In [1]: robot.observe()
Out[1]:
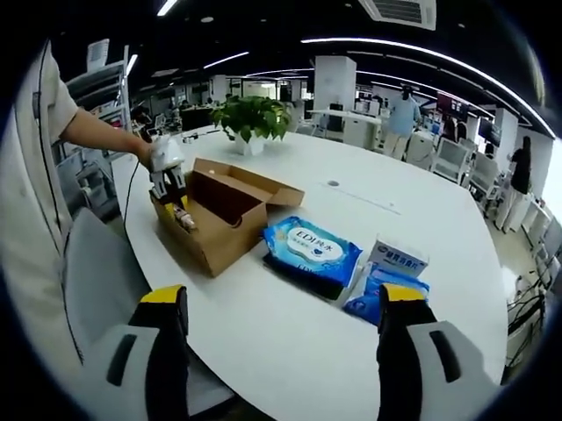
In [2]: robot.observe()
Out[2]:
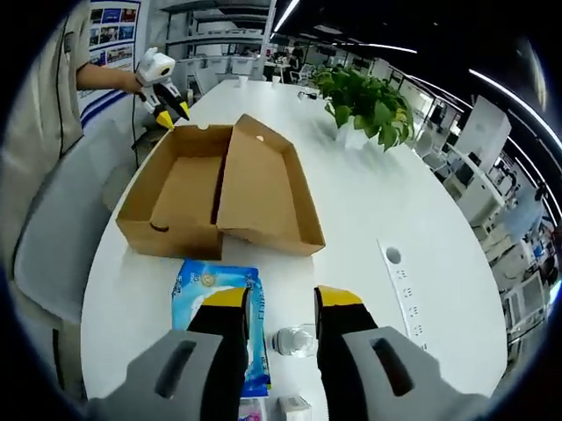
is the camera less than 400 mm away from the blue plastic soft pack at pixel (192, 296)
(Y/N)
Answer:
Y
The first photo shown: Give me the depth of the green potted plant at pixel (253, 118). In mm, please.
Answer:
That's 723 mm.
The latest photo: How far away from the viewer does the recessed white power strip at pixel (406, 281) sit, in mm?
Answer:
I'd estimate 286 mm.
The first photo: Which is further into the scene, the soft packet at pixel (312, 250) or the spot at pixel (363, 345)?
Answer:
The soft packet at pixel (312, 250), I'd say.
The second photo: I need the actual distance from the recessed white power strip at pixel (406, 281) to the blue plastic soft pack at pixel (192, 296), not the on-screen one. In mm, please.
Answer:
Estimated: 370 mm.
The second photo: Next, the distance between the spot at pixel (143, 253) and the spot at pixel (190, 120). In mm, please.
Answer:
About 565 mm, straight-line.
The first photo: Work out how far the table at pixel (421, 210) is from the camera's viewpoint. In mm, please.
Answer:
Depth: 485 mm.
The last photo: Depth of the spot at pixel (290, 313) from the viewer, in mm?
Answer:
Looks like 231 mm.
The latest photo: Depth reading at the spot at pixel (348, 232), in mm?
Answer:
Maybe 350 mm.
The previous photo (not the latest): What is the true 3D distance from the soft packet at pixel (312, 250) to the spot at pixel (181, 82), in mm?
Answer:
About 7081 mm.
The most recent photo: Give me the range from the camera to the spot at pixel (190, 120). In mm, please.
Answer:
It's 599 mm away.
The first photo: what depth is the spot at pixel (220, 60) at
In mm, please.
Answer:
Depth: 4280 mm.
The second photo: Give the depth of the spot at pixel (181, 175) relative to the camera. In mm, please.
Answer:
Close to 374 mm.
